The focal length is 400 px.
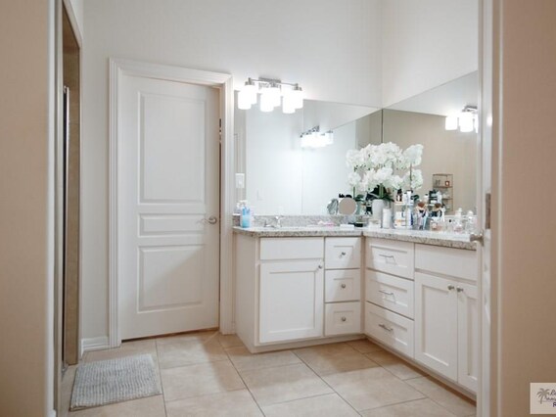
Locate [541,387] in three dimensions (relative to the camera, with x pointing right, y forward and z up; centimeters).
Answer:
(39, 58, -27)

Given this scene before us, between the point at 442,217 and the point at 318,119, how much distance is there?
1.32 metres

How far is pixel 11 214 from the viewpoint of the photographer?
4.81 ft

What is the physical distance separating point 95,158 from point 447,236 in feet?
7.78

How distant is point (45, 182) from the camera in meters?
1.50

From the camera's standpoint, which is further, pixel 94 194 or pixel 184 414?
pixel 94 194

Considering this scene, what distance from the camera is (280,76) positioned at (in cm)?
329

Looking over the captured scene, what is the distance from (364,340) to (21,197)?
240 cm

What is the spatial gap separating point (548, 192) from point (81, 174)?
8.77 feet

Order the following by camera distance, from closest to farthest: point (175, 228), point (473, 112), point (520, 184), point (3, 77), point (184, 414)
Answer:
point (520, 184)
point (3, 77)
point (184, 414)
point (473, 112)
point (175, 228)

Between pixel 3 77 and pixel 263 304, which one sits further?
pixel 263 304

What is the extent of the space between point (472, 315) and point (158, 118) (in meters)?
2.48

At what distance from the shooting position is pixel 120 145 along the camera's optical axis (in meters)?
2.90

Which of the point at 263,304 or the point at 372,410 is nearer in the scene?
the point at 372,410

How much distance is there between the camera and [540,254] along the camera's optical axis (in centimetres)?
57

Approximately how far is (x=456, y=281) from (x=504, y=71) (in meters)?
1.62

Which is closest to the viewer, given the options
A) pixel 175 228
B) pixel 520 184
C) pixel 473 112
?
pixel 520 184

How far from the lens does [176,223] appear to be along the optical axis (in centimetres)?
309

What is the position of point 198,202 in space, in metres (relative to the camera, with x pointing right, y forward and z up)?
(-0.63, 3.15, 0.05)

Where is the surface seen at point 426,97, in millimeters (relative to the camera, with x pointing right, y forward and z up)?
(1157, 3048, 866)

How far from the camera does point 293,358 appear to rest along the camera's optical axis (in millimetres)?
2610

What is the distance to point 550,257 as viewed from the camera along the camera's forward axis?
0.56 meters

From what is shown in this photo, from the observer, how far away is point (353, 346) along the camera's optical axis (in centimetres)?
283
